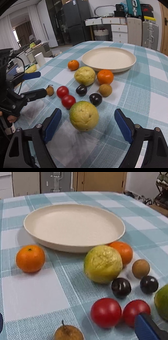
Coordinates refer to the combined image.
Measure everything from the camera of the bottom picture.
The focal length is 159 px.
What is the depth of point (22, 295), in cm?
22.8
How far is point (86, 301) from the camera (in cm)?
22.4
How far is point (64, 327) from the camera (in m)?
0.161
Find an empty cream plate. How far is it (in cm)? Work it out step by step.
Pixel: (74, 228)
Endpoints: (23, 220), (122, 236)
Size in pixels = √((122 − 23)² + (236 − 220)²) = 100 px
Real size ≈ 23.4 cm
Distance = focal length × real size / size in pixels = 159 × 23.4 / 100 = 37.2 cm
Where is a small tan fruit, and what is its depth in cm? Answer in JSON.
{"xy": [140, 268], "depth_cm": 24.9}
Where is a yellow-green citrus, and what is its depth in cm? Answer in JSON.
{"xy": [103, 264], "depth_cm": 21.6}
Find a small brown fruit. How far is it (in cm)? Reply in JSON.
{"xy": [68, 338], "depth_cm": 15.2}
